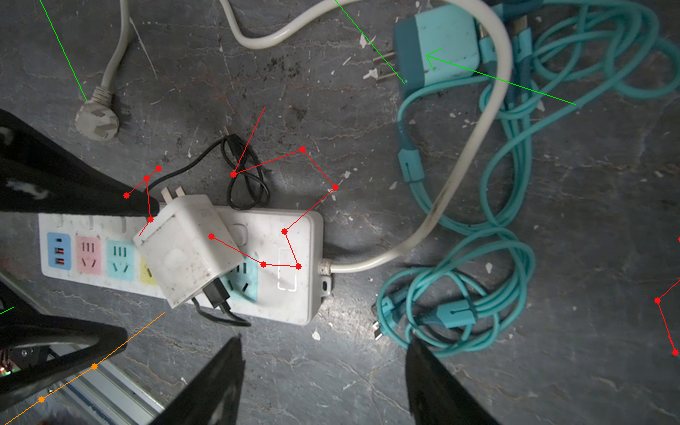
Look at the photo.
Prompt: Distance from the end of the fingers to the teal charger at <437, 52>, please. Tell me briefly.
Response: The fingertips are 16.5 centimeters from the teal charger at <437, 52>.

